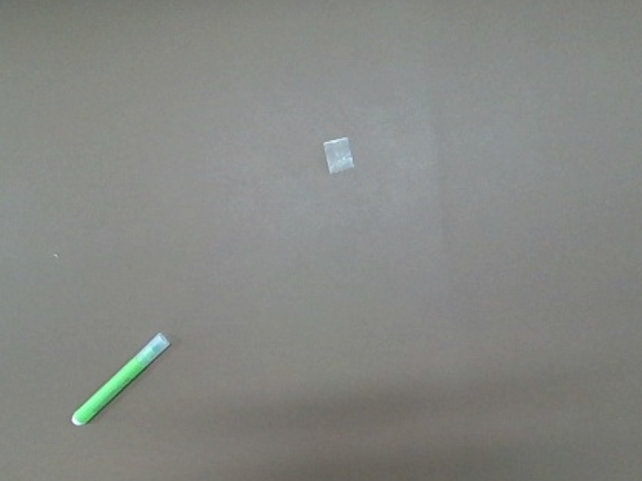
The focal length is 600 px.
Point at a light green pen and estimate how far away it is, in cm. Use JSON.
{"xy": [125, 376], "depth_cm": 60.9}
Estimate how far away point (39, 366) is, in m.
0.624
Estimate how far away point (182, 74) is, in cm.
57.9
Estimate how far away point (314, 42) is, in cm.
56.3
